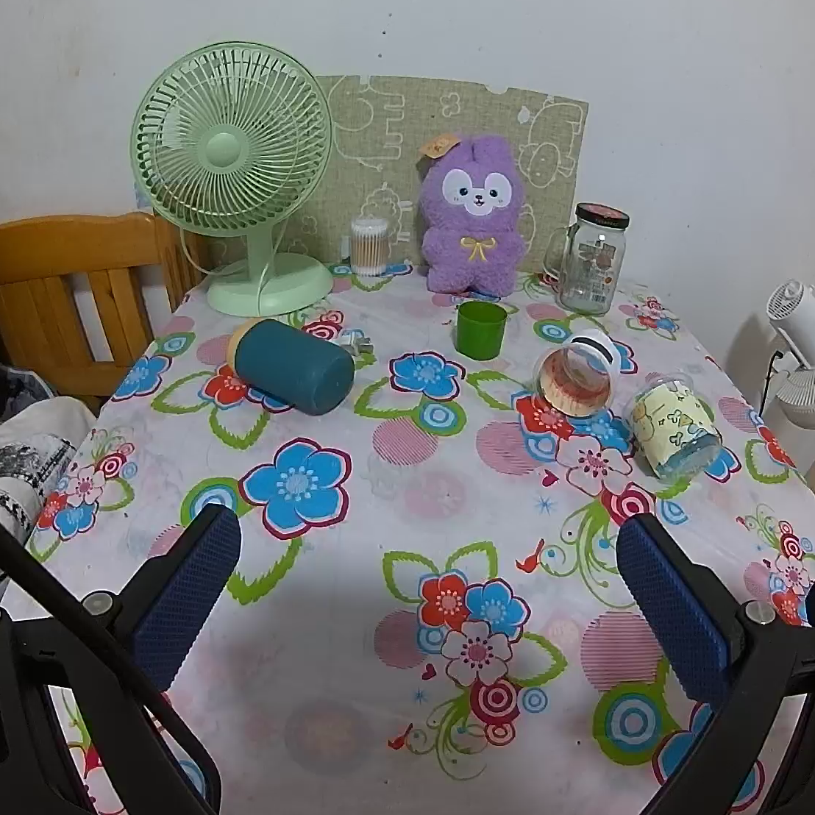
<question>Is the small green cup at (x=481, y=328) or is the cotton-swab pot the farther one from the camera?</question>
<answer>The cotton-swab pot</answer>
<question>Is the wooden chair or is the teal cup at (x=295, y=367) the farther one from the camera?</question>
<answer>The wooden chair</answer>
<question>Is the green desk fan or is the purple plush rabbit the farther one from the camera?</question>
<answer>The purple plush rabbit</answer>
<question>Is the white cup at (x=577, y=374) or is the flowered tablecloth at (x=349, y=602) the farther one from the camera?</question>
<answer>The white cup</answer>
<question>How wide is the small green cup at (x=481, y=328), for grasping purposes, in millimeters?</question>
<answer>52 millimeters</answer>
